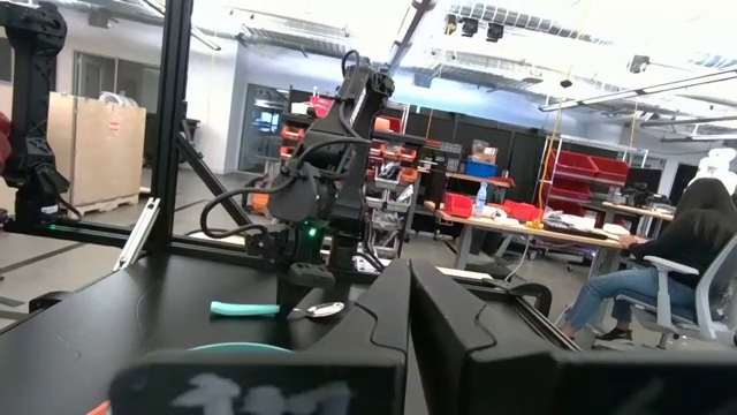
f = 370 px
nearest to cam (the surface at (x=420, y=203)|the surface at (x=618, y=20)) = The surface at (x=420, y=203)
depth margin the surface at (x=446, y=93) over the surface at (x=145, y=288) = 4.3 m
the surface at (x=485, y=266) distance to camera = 2.8 m
shallower of the surface at (x=69, y=73) and the surface at (x=686, y=271) = The surface at (x=686, y=271)
